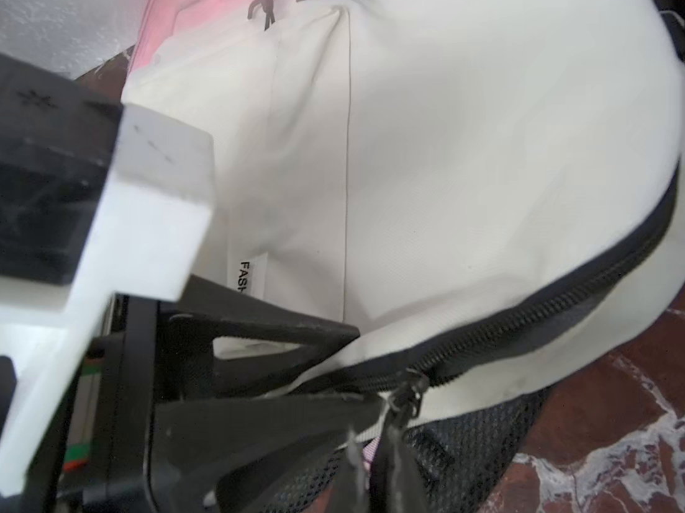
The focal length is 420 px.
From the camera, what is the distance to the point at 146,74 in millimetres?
389

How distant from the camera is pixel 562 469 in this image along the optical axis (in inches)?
8.77

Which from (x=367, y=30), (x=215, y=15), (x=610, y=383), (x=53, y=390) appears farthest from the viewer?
(x=215, y=15)

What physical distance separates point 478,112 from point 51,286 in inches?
7.40

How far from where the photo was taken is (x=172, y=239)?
8.6 cm

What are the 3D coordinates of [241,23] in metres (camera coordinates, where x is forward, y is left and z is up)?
(0.348, 0.084, 0.185)

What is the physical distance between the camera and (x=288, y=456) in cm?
14.8

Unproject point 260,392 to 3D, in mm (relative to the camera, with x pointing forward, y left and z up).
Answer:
(168, 30, -48)

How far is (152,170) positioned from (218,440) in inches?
3.04

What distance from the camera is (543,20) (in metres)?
0.191

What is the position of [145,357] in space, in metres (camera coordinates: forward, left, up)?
(0.135, 0.059, -0.028)

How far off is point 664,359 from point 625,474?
58mm

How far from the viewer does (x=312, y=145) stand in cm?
27.1

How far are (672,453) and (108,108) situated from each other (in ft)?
0.876

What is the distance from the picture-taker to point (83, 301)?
90 mm

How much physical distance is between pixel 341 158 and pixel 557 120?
125mm

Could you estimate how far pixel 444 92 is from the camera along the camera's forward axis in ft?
0.731

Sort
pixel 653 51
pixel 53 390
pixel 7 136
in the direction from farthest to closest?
pixel 653 51, pixel 53 390, pixel 7 136

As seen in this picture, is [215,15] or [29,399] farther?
[215,15]

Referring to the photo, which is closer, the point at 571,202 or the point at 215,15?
the point at 571,202

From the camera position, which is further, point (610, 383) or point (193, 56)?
point (193, 56)

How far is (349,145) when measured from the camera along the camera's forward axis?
0.254 m
